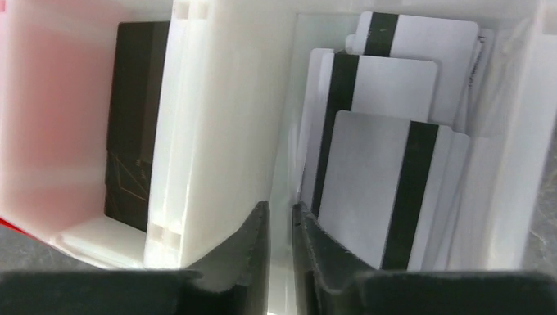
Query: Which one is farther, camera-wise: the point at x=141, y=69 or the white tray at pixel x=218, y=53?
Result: the point at x=141, y=69
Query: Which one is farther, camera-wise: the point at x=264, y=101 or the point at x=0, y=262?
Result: the point at x=0, y=262
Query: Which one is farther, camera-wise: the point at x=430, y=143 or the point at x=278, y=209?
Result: the point at x=278, y=209
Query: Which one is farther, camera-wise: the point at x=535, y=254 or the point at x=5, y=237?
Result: the point at x=5, y=237
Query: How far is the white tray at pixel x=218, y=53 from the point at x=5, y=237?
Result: 306 mm
